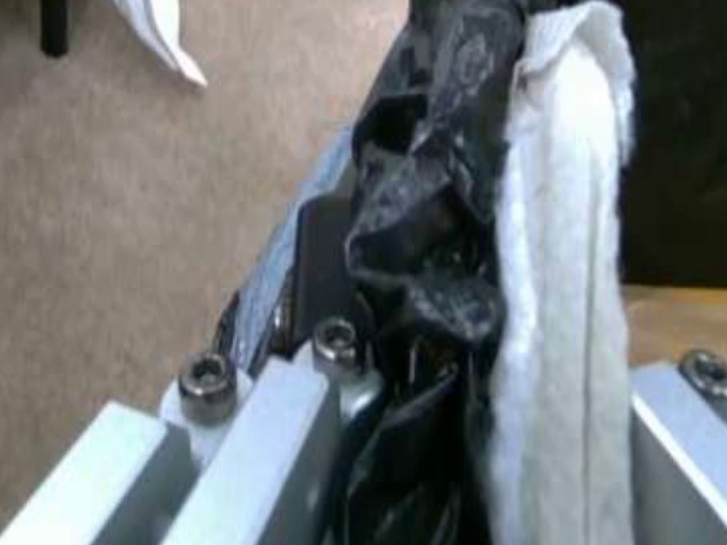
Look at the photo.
Distance, the spot at pixel (179, 8) to the spot at pixel (117, 62) (cm)? 10.5 cm
depth of the spot at pixel (160, 27)
Give it in cm. 62.6 cm
Is it the spot at pixel (230, 105) or the spot at pixel (583, 517) that's farther from the camera? the spot at pixel (230, 105)
